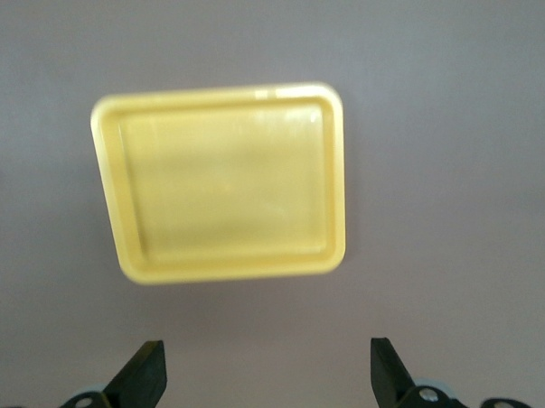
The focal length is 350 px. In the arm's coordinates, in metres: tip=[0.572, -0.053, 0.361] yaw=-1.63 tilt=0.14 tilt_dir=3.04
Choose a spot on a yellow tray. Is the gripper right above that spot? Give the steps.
Yellow tray: pixel (221, 180)
Going straight down, the gripper lands at: (282, 195)
Gap right in the image: about -0.088 m
Gap up in the image: about 0.025 m
Image right, in the arm's axes = (cos(yaw), sin(yaw)) = (cos(-1.63), sin(-1.63)) = (-0.059, -0.998)
Image up, in the arm's axes = (-sin(yaw), cos(yaw)) = (0.998, -0.059)
Move = gap right * image right + gap up * image up = -0.088 * (-0.059, -0.998) + 0.025 * (0.998, -0.059) = (0.030, 0.086) m
New position = tip + move = (0.572, -0.053) + (0.030, 0.086) = (0.602, 0.033) m
Length of the move = sqrt(0.030^2 + 0.086^2) = 0.091 m
Lined up (within 0.02 m)? 0.091 >= 0.02, so no
